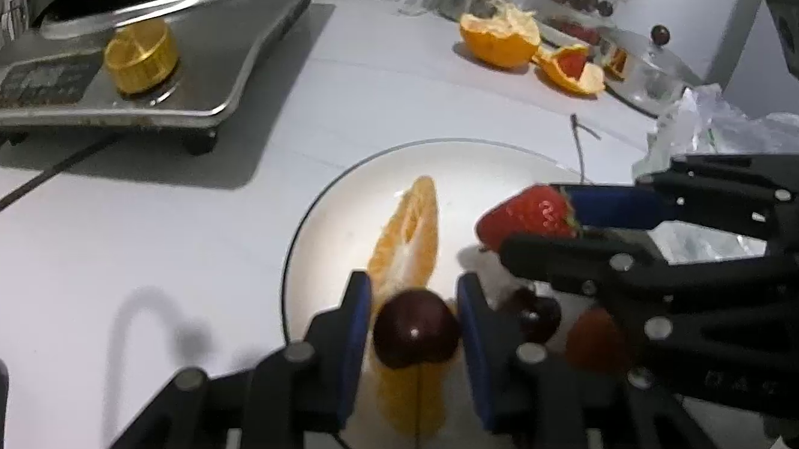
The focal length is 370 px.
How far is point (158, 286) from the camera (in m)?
0.143
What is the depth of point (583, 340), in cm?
12.2
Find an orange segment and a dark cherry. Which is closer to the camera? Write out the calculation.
Orange segment: pixel (405, 253), depth ≈ 14.4 cm
Dark cherry: pixel (415, 329), depth ≈ 10.3 cm
Depths: 10.3 < 14.4
Closer: dark cherry
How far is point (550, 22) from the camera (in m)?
0.499
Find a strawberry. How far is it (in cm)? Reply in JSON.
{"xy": [538, 209], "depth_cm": 13.1}
